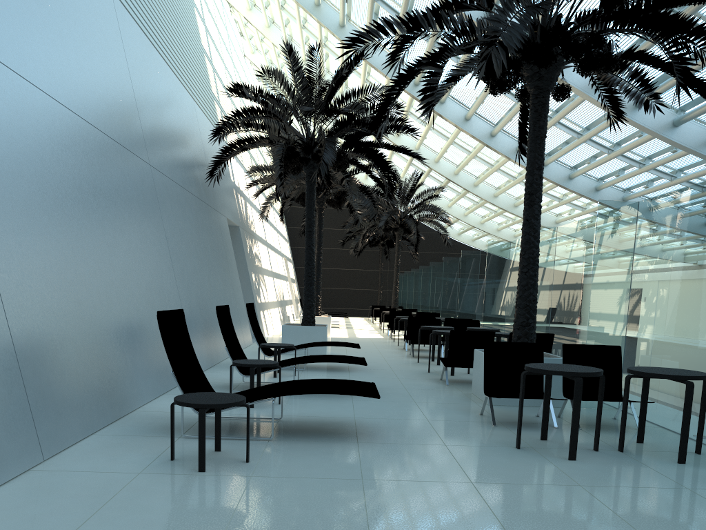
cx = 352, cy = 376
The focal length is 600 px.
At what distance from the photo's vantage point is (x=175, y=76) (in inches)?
482

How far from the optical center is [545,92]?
25.6 ft

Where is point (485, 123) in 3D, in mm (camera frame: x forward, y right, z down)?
(19011, 4197, -7997)

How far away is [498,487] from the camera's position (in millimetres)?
4404

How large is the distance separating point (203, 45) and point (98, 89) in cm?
1101

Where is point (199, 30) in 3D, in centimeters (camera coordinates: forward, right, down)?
(1669, -426, -960)

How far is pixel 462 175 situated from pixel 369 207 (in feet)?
27.2

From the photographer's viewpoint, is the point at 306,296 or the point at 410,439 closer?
the point at 410,439

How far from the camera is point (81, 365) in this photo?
556 cm

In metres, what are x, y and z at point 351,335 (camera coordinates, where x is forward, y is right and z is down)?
(20.42, -0.04, -1.40)

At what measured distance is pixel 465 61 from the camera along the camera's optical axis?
8.89 meters

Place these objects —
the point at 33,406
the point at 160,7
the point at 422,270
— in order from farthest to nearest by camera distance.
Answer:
the point at 422,270, the point at 160,7, the point at 33,406

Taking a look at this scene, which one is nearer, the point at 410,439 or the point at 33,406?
the point at 33,406

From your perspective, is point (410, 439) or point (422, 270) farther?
point (422, 270)

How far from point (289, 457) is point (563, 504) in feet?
7.10

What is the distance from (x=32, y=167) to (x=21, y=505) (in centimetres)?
320

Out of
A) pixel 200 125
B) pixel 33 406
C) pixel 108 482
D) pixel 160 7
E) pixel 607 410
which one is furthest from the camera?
pixel 200 125

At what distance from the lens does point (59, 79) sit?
20.7 ft

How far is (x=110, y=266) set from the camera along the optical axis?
6760mm

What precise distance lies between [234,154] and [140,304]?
6.59m

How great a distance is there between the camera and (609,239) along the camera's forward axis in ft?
24.9

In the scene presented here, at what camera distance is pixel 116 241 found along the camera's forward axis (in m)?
7.08

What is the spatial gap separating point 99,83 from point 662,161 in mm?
13690
